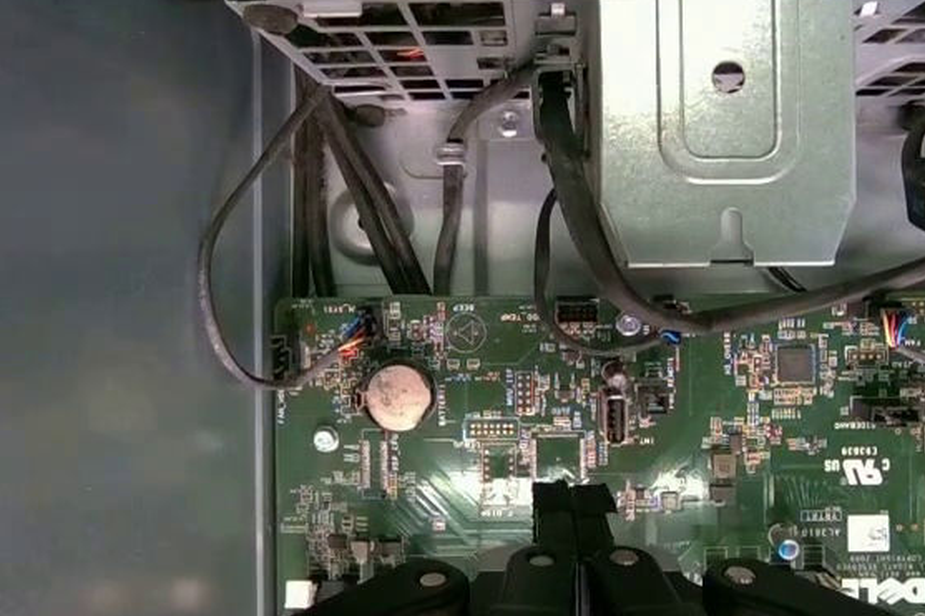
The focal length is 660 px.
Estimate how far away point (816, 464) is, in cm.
20.3
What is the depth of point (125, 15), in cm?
13.6
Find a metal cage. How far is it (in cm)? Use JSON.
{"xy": [728, 63], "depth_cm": 12.4}
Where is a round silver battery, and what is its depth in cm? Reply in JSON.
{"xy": [397, 394], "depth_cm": 19.8}
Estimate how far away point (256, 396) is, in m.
0.198
